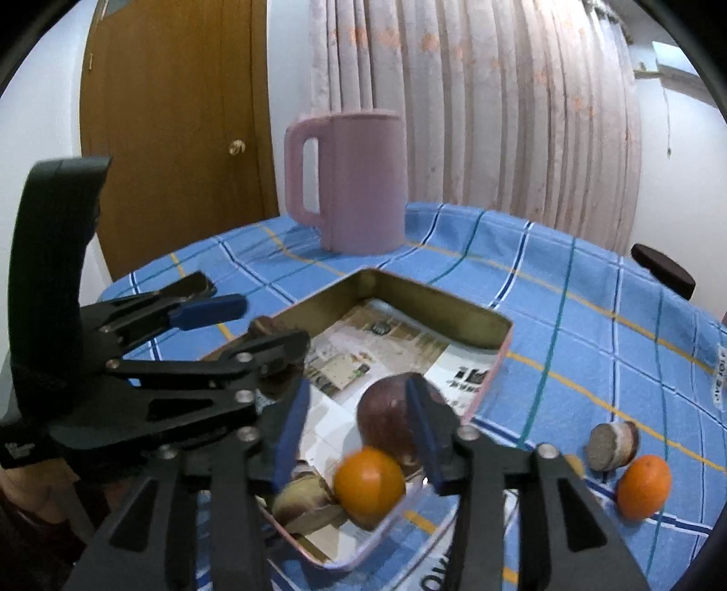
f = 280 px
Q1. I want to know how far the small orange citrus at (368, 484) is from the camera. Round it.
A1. 4 inches

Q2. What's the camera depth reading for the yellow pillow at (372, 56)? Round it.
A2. I can't find the yellow pillow in this picture.

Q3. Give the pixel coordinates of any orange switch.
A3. I'd need a view that shows the orange switch, and this one doesn't.

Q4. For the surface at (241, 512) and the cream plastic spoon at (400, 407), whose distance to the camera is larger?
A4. There isn't a cream plastic spoon in this view.

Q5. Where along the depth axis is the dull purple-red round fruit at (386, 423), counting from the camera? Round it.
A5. 5 inches

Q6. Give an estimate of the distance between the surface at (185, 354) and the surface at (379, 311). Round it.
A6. 8 inches

